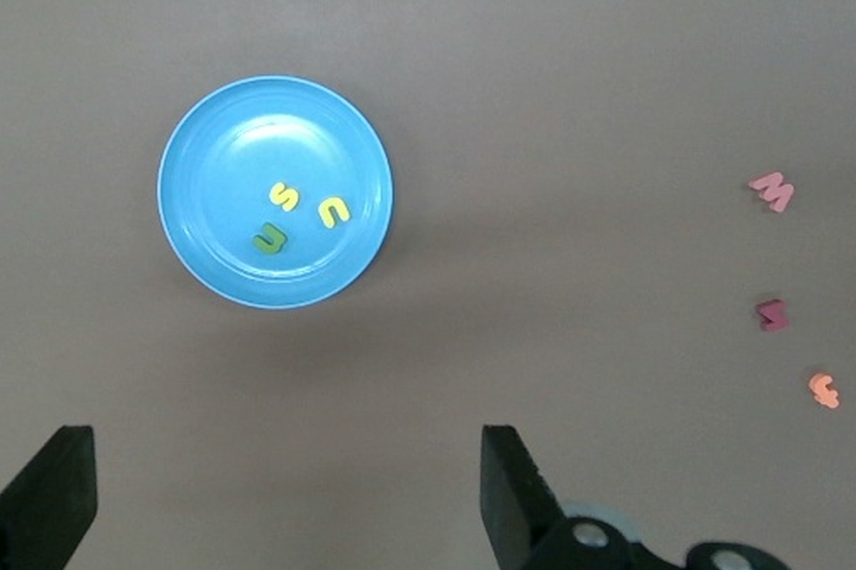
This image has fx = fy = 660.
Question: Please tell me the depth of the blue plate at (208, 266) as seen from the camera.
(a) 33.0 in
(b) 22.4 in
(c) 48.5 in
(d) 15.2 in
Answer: b

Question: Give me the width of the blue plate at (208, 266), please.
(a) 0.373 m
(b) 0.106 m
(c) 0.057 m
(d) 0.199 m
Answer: d

